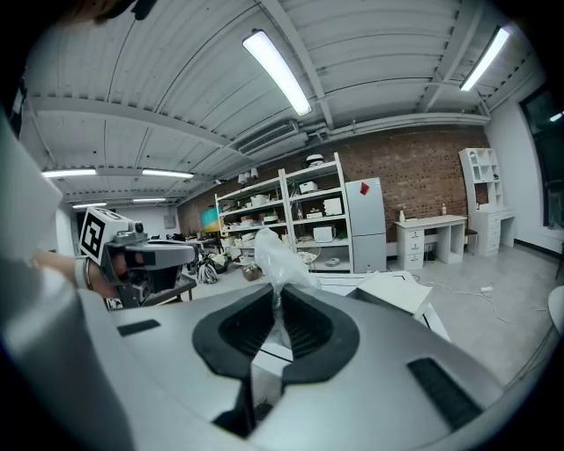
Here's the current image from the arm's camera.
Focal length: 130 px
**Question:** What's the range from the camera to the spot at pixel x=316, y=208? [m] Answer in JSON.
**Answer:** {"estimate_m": 2.73}

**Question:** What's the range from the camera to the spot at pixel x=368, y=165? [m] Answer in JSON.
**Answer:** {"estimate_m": 2.19}

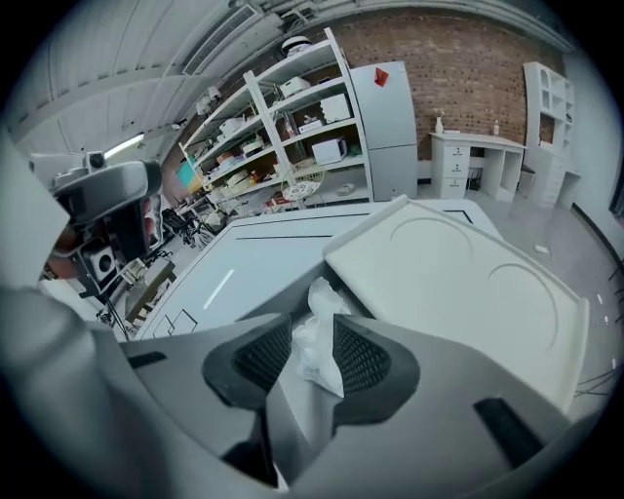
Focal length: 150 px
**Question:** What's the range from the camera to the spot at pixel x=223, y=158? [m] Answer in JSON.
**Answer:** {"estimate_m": 1.96}

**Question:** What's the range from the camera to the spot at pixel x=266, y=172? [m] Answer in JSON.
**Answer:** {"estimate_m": 2.50}

